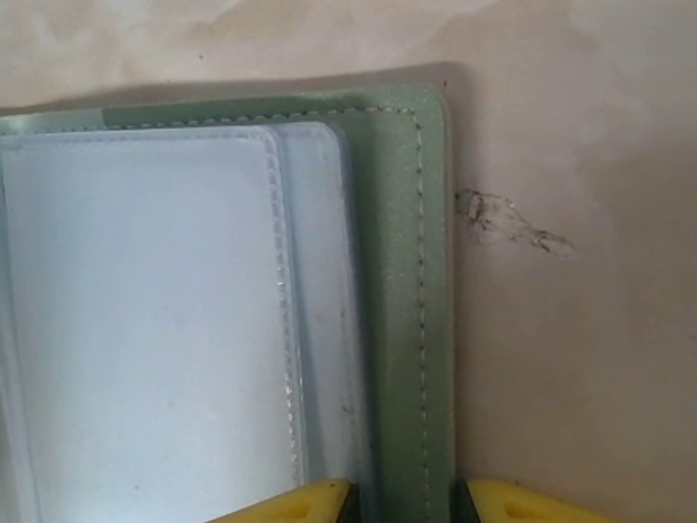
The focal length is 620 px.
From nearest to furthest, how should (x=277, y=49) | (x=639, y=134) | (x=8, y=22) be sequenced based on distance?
1. (x=639, y=134)
2. (x=277, y=49)
3. (x=8, y=22)

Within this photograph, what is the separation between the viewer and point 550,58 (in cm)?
7.6

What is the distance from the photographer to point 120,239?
0.108m

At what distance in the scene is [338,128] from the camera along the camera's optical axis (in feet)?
0.290

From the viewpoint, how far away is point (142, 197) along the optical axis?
0.104m

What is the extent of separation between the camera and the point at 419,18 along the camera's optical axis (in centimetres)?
8.3

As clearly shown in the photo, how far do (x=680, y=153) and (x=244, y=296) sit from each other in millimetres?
65

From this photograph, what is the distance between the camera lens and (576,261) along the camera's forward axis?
0.079 metres

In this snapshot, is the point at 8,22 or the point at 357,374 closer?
the point at 357,374

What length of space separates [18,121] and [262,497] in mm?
80

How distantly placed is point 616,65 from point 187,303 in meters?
0.073

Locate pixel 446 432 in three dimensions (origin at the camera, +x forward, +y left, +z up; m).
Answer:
(0.087, -0.014, -0.024)

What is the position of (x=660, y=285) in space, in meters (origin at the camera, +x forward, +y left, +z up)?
(0.074, -0.039, -0.003)

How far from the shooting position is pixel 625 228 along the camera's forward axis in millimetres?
75

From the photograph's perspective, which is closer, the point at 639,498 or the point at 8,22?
the point at 639,498

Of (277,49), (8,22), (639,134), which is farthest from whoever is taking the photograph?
(8,22)

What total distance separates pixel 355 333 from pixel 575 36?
50mm

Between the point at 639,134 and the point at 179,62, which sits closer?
the point at 639,134

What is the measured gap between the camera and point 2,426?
0.135 metres

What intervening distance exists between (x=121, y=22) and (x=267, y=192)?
4.0 cm

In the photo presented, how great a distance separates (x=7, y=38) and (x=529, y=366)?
0.107 meters

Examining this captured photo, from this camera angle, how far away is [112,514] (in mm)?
123

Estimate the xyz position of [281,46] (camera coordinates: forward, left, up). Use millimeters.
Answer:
(93, 10, 32)
